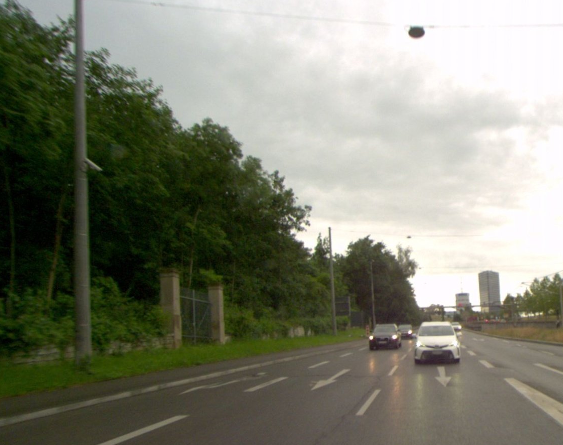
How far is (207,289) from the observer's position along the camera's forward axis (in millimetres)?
32249

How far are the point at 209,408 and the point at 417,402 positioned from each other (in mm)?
4382

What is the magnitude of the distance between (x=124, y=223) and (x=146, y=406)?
60.5 feet

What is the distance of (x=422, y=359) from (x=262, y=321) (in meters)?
19.5

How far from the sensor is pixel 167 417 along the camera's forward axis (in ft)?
31.5

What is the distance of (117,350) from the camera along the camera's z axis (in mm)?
19482

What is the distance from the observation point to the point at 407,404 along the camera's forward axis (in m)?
8.57

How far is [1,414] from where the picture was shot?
35.3ft

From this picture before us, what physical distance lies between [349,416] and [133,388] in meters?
7.75

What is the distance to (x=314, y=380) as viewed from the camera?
1382cm

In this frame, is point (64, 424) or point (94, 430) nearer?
point (94, 430)

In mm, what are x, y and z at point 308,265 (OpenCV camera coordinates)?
(3169, 4691, 53570)

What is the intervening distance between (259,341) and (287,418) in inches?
809

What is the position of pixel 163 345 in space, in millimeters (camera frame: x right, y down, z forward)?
(-5004, 5558, 22380)

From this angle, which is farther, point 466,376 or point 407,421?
point 466,376

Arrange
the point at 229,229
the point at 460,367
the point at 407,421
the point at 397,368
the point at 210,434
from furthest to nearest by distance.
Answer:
the point at 229,229
the point at 397,368
the point at 460,367
the point at 210,434
the point at 407,421

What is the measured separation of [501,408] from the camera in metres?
7.32

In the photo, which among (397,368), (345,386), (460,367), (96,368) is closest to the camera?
(345,386)

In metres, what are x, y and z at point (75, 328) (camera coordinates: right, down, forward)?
(-6.61, 3.74, 18.04)

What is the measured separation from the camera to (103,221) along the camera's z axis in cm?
2898

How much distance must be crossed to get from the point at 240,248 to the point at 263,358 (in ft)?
53.4

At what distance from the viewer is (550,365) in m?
13.2

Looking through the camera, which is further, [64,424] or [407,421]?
[64,424]
